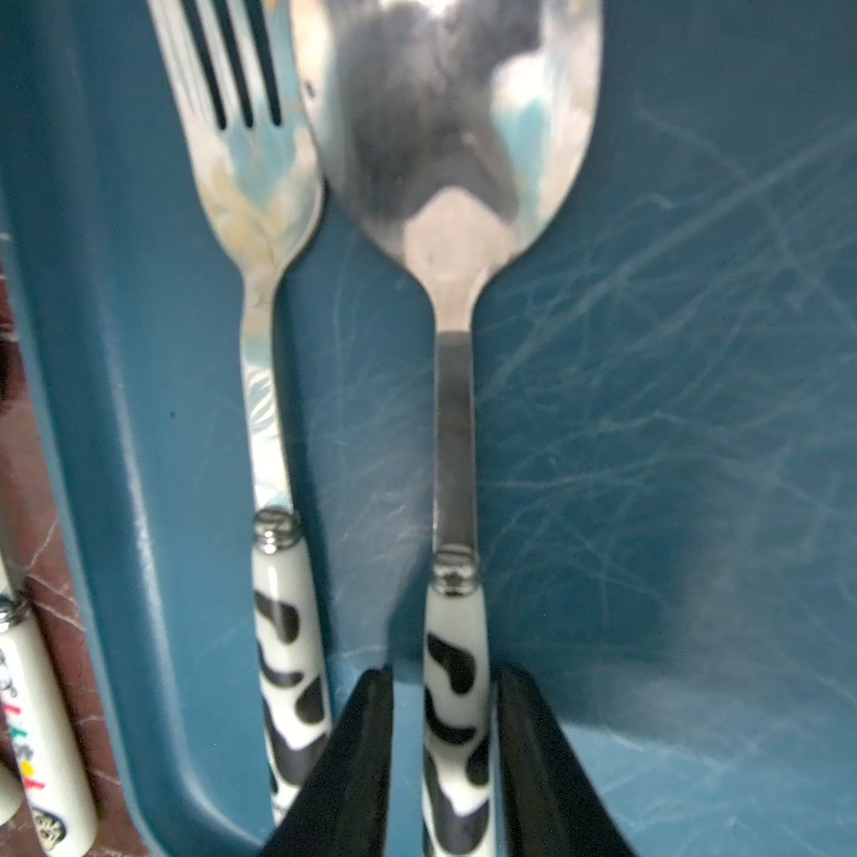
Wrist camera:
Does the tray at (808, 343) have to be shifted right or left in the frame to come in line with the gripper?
left
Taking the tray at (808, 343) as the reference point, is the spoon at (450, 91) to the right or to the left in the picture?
left
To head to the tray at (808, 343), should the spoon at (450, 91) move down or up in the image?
down
